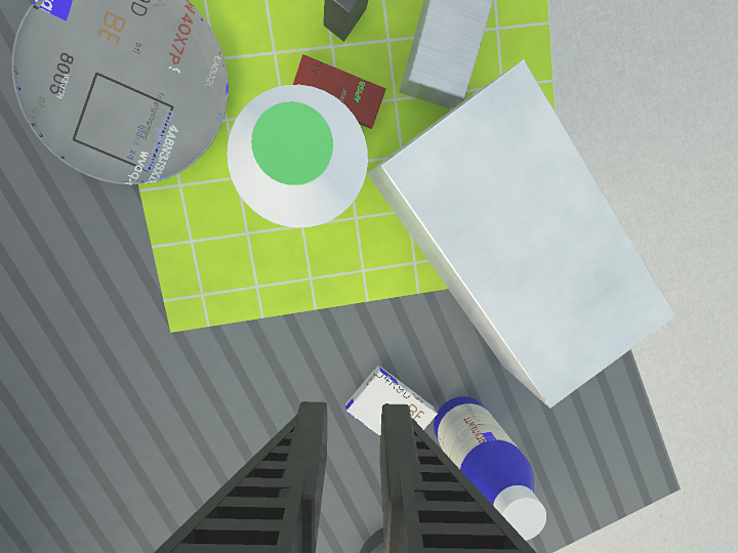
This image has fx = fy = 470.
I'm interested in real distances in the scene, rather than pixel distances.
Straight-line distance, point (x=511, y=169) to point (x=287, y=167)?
Approx. 17.5 cm
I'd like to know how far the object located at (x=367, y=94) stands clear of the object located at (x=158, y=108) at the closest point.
Approx. 4.4 cm
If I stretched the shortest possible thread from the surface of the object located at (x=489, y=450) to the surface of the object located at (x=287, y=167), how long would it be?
Approx. 19.6 cm
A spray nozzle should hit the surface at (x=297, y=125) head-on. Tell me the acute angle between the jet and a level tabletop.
Approx. 90°
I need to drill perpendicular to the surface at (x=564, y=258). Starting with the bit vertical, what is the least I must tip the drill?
Approx. 0°
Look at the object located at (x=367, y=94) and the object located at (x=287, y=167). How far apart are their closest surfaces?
Approx. 1.5 cm
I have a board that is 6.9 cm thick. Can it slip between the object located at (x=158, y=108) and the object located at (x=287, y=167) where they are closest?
No
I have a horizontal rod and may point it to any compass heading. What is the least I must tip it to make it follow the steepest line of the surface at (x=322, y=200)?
Approx. 61°
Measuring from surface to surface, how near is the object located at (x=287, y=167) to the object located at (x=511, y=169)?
Approx. 1.4 cm
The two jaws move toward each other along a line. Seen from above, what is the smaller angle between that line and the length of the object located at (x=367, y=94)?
Approx. 18°
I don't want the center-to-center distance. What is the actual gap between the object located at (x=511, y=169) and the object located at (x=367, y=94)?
Approx. 2.5 cm
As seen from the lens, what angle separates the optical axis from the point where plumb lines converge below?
Approx. 11°
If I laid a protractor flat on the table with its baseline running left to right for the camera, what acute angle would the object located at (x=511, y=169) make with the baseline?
Approx. 54°
